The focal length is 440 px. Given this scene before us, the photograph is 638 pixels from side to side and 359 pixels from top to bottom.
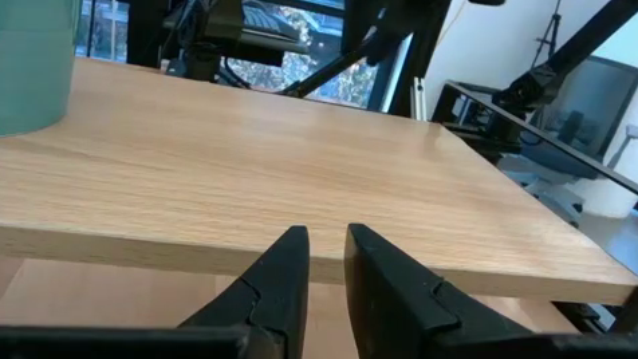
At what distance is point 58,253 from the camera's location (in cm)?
12.8

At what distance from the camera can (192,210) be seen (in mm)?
155

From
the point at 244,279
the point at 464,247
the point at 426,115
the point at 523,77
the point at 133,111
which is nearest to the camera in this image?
the point at 244,279

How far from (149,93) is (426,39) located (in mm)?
590

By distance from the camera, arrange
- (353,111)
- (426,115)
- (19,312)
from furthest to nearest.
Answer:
(426,115)
(353,111)
(19,312)

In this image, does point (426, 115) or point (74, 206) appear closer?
point (74, 206)

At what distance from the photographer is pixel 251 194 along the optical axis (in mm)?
176

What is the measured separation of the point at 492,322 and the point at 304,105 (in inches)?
10.67

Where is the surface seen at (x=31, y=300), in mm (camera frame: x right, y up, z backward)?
(-188, -79, -270)

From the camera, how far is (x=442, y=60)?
329.8 cm

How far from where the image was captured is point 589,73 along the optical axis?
10.211 feet

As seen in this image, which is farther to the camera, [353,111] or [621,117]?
[621,117]

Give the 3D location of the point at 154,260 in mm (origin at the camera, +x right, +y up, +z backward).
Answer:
(-53, -26, -136)

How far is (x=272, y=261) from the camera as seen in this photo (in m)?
0.080

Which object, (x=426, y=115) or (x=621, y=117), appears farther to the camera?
(x=621, y=117)

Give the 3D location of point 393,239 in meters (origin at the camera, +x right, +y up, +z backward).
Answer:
(0.029, -0.023, -0.174)

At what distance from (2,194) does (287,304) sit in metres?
0.121

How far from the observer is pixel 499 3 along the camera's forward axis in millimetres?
341

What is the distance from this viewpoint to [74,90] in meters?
0.231

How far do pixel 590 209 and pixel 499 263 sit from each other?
360.4 centimetres

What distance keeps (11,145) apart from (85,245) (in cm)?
6.8

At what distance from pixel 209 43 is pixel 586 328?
1.951 feet

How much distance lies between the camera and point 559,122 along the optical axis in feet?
10.754
